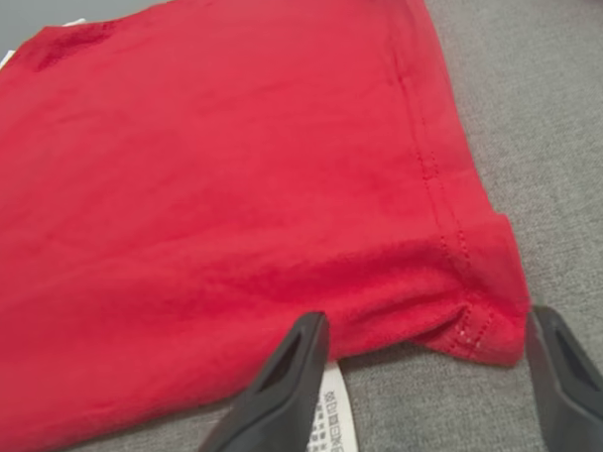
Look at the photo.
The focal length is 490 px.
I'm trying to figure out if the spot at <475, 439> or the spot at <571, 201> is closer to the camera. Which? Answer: The spot at <475, 439> is closer to the camera.
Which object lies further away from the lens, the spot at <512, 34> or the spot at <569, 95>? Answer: The spot at <512, 34> is further away.
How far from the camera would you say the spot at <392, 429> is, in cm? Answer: Maybe 11.8 cm.
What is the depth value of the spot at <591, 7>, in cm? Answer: 18.8 cm, roughly.
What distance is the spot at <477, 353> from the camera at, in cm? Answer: The depth is 11.8 cm.
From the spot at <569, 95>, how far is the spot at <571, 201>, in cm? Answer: ~4.9 cm
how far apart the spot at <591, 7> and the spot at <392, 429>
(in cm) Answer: ~18.5 cm
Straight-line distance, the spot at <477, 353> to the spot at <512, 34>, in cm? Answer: The distance is about 14.3 cm.
